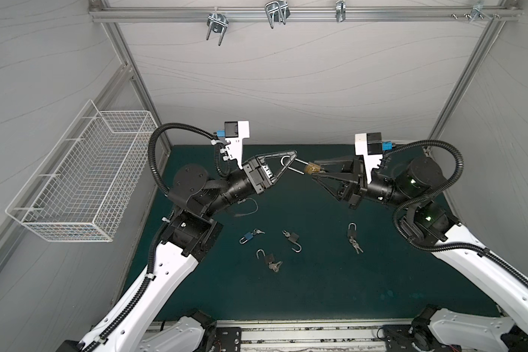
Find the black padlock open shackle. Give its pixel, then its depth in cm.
(293, 237), 95.1 cm
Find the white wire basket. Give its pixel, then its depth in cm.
(85, 185), 70.4 cm
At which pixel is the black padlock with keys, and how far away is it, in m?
(270, 258), 0.903 m
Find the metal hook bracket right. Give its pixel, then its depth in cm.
(477, 10), 78.4 cm
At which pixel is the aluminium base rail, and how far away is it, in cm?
(220, 340), 74.8 cm
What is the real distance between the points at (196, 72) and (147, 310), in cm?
82.6
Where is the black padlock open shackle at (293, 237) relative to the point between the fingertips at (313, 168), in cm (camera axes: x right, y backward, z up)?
-3.2, -39.6, -23.4
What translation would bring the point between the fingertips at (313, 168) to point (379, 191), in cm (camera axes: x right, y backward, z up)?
12.5, 2.6, -4.5
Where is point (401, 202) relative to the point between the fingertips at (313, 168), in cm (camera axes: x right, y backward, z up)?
16.8, 2.4, -6.6
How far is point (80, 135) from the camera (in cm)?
70.5
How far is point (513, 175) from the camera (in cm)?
82.2
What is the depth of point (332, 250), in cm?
92.5
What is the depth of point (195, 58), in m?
0.948
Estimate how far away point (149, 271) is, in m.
0.443
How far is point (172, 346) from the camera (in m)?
0.539
